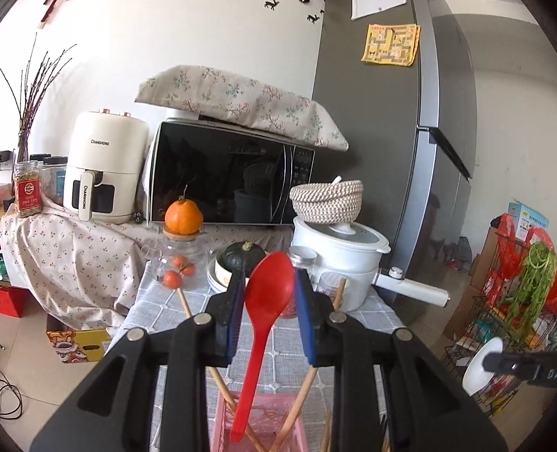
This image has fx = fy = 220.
pixel (351, 85) depth (from camera) ... 70.4 cm
depth reading for pixel (184, 336) ... 6.7 cm
pixel (444, 116) distance to camera ... 47.6 cm
farther from camera (pixel (340, 47) vs pixel (212, 135)) ... pixel (340, 47)
estimated 3D distance, pixel (259, 314) to pixel (184, 336) ... 6.2 cm
pixel (259, 314) depth estimate ... 12.3 cm
pixel (222, 257) camera distance ... 46.6 cm
real distance pixel (212, 135) to pixel (351, 85) ... 59.2 cm
